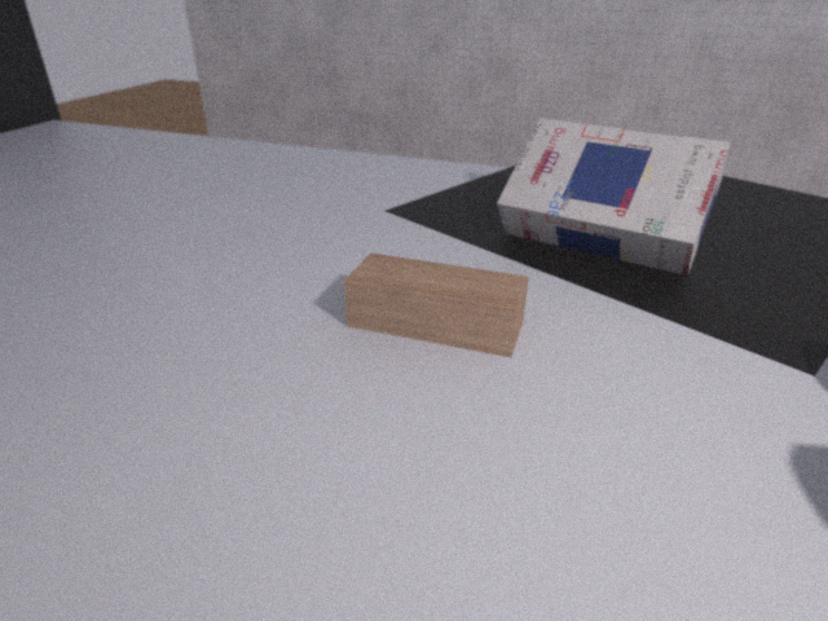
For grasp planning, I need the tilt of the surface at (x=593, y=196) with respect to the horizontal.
approximately 34 deg
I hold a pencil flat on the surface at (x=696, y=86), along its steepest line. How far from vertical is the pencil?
approximately 0 deg
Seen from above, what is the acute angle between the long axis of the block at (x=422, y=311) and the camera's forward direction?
approximately 71 deg
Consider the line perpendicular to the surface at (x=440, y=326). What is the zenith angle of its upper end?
approximately 90 deg
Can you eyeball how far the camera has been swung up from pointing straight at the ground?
approximately 59 deg
